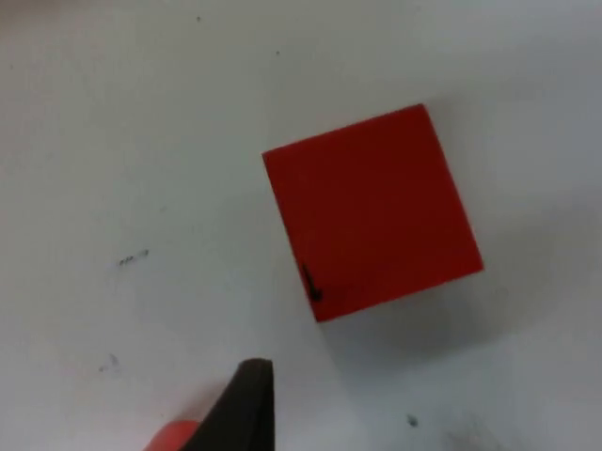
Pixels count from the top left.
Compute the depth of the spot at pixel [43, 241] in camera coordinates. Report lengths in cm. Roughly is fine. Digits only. 20
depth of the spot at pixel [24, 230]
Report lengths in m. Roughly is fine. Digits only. 0.20
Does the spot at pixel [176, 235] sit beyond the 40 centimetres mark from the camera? No
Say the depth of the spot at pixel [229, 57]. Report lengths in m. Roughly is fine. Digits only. 0.21
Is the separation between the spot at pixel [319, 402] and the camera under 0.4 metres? Yes
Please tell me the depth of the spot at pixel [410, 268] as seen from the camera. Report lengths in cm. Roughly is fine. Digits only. 16
